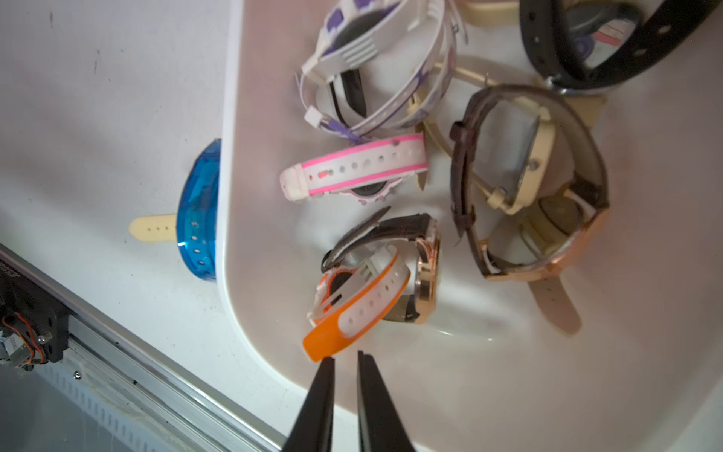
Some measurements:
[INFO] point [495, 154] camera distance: 0.124 metres
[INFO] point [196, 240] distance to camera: 0.119 metres
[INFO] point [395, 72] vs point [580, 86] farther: point [395, 72]
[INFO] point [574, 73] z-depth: 0.091 metres
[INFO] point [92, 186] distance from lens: 0.224 metres
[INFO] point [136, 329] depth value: 0.243 metres
